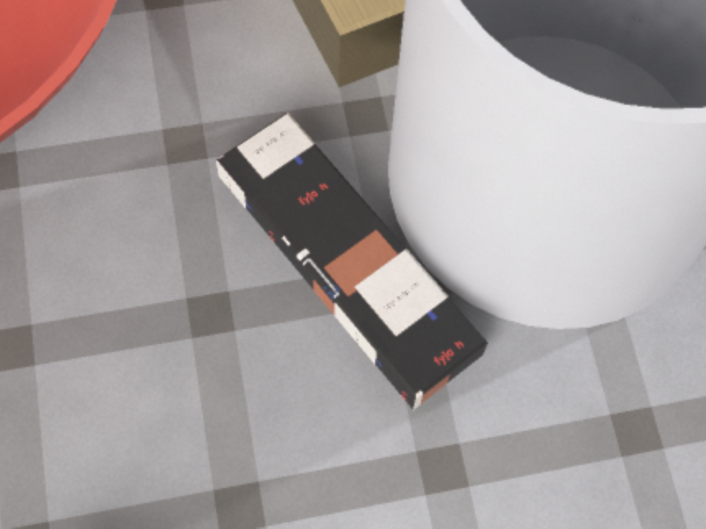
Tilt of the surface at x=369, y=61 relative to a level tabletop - 90°
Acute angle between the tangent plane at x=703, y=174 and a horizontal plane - 90°
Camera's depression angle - 68°
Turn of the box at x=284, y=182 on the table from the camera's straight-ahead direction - 41°
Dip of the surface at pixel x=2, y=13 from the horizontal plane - 7°
